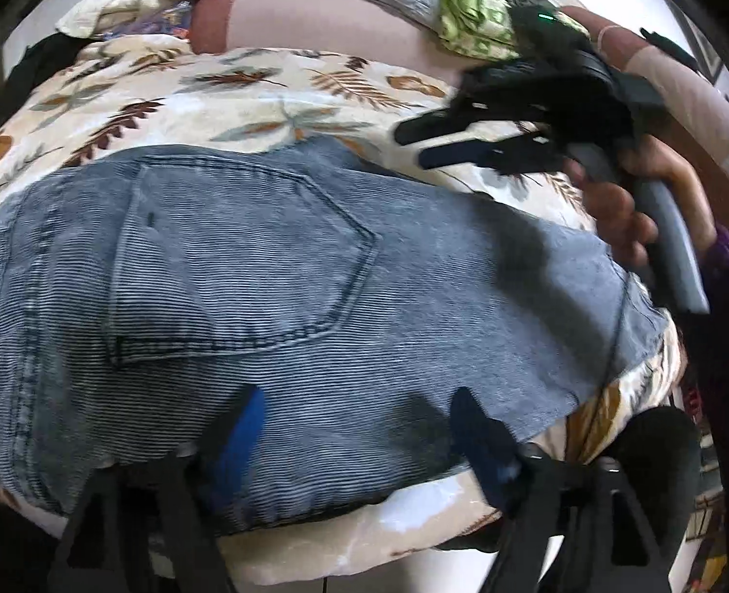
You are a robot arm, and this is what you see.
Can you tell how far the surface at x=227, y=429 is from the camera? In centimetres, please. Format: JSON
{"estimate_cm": 7.3}
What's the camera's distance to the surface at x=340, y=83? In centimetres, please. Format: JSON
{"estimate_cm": 35.4}
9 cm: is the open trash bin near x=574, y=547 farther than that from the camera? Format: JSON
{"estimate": null}
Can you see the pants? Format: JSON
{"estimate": true}
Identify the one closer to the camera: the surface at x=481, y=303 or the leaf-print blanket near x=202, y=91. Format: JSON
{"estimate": "surface at x=481, y=303"}
